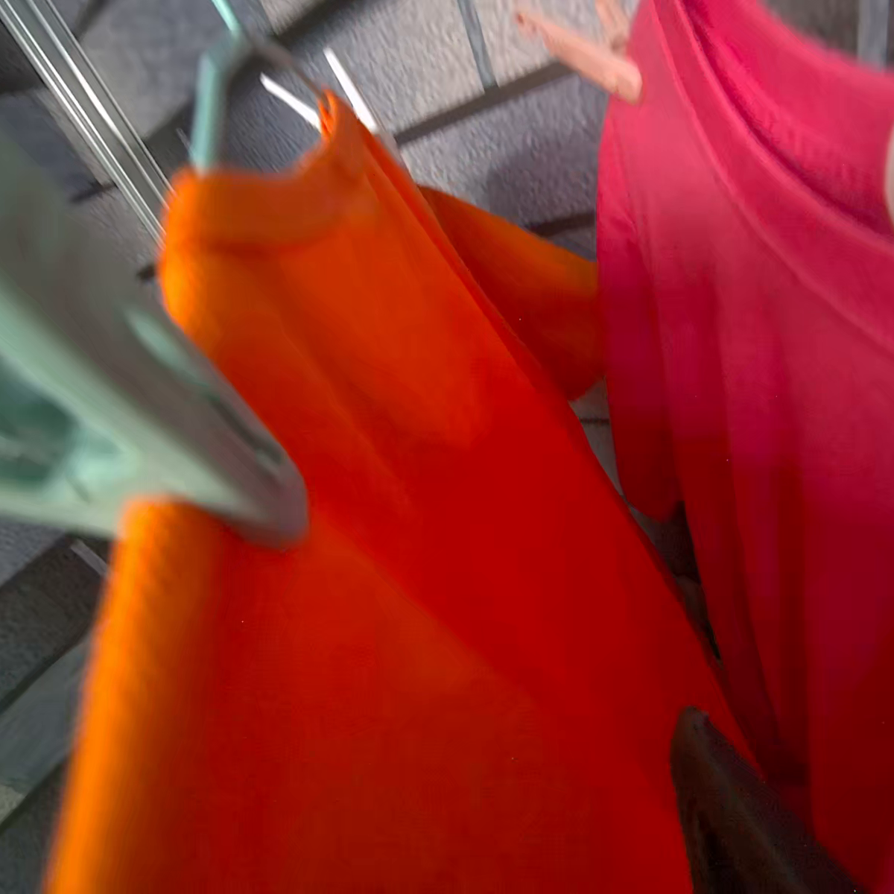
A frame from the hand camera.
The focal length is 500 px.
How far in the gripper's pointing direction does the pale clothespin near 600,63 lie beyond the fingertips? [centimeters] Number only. 19.2
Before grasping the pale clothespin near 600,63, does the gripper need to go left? No.
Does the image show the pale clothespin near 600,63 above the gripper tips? Yes.
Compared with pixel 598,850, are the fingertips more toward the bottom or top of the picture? Top.
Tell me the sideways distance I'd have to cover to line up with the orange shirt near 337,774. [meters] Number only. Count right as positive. -0.027
